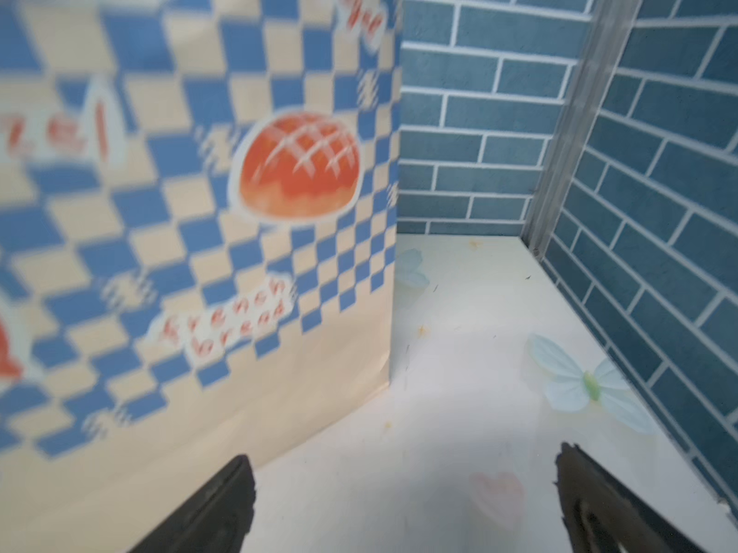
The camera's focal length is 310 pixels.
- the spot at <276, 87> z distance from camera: 4 inches
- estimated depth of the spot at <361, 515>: 7 inches
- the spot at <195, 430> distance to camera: 6 inches
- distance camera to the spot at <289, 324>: 6 inches
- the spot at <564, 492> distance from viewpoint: 3 inches
